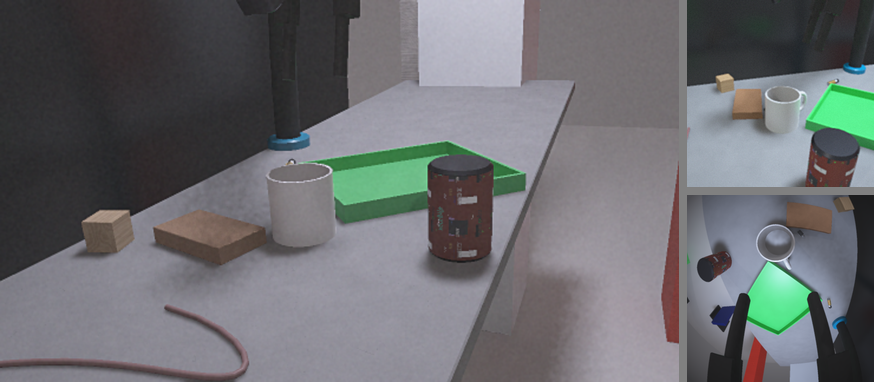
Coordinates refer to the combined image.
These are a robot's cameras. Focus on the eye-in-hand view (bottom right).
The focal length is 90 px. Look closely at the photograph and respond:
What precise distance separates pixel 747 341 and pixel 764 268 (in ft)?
8.923

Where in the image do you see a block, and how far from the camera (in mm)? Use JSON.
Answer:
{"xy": [841, 207], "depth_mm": 153}

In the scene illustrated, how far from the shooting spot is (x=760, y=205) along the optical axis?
19.4 centimetres

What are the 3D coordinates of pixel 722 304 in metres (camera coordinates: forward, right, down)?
(1.591, -1.169, 0.337)

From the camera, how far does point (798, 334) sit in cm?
47.6

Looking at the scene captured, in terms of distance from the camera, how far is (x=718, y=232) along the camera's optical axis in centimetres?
23.1

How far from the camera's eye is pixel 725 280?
32.6 centimetres

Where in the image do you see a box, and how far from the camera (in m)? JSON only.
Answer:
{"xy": [809, 217], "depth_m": 0.192}

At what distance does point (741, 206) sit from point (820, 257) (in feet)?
1.016

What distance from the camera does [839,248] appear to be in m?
0.245

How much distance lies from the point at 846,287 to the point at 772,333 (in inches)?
17.48

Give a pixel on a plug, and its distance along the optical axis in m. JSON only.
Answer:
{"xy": [801, 233], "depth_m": 0.230}

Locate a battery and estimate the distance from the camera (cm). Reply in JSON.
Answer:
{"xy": [829, 303], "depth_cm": 33.8}

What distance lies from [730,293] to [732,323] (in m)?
0.329

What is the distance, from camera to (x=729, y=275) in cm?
31.6

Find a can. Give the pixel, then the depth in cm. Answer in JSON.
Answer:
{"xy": [713, 265], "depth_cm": 19.4}

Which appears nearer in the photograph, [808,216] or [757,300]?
[808,216]

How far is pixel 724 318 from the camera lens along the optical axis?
49.99 inches

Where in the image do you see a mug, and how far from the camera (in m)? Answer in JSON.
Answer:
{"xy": [776, 243], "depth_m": 0.253}

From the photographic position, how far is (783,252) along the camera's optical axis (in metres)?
0.265

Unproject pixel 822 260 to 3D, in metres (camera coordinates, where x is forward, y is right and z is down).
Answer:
(0.273, 0.137, -0.090)
